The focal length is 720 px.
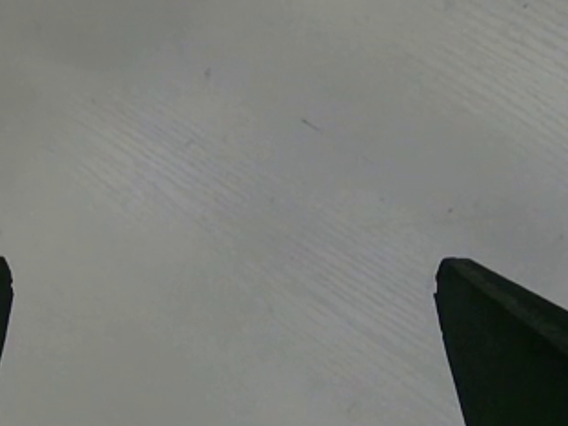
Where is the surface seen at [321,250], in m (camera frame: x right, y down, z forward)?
(0.018, 0.019, 0.372)

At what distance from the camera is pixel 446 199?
1.153 feet

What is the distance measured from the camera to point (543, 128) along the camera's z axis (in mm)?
335

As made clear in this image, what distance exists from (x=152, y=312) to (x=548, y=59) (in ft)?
0.798

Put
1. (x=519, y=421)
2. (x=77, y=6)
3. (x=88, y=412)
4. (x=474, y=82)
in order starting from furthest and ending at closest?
(x=88, y=412), (x=77, y=6), (x=474, y=82), (x=519, y=421)

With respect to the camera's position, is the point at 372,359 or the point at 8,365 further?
the point at 8,365

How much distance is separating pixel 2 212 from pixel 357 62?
0.231 m

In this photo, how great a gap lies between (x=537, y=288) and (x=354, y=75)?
0.436ft

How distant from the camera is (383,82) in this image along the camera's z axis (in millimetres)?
353

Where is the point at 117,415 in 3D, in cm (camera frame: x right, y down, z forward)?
(-9.7, 11.8, 41.8)

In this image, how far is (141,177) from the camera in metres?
0.396

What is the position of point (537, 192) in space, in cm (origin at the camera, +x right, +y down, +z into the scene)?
(11.6, -1.0, 33.9)

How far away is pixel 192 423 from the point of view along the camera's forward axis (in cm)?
40.4

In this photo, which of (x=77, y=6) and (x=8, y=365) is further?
(x=8, y=365)

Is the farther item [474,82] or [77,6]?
[77,6]

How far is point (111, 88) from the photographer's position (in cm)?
39.4

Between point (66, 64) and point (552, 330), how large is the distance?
35.3 centimetres

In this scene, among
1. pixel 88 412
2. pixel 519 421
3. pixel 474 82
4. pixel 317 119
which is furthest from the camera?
pixel 88 412

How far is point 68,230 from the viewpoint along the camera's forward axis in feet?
1.355

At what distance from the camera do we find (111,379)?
1.366ft

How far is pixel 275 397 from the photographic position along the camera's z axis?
0.388 metres

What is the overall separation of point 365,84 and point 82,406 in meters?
0.249

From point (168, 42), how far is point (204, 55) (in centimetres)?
2.3
